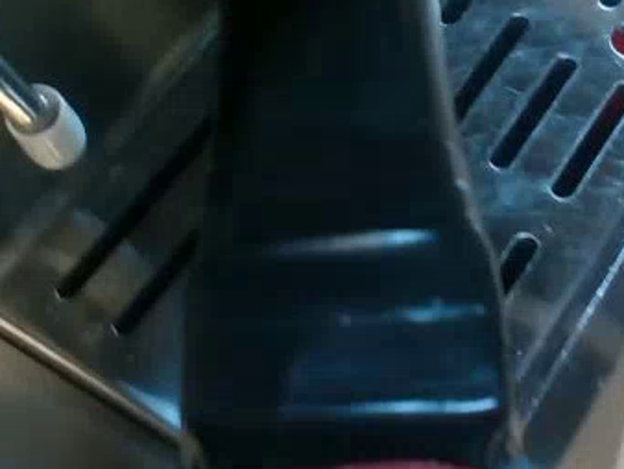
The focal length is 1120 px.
Depth-wise, of point (338,120) and point (98,316), the nearer is point (338,120).
The camera's distance to point (508,261) is greater than its distance to point (296,440) by 16.2 cm.
In this image, the depth of point (48,364) is roughly 24.0 cm.
The depth of point (8,133) is 23.4 cm.
Along the camera's viewing axis, point (87,434) is 23.2 cm out.
